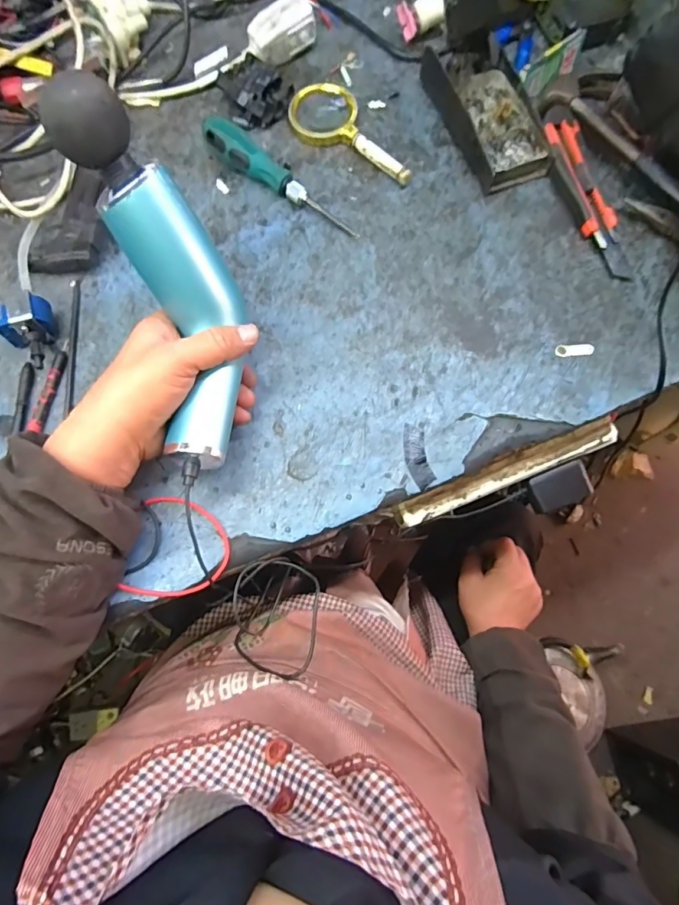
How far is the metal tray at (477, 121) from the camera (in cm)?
47.3
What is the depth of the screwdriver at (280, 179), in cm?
45.3
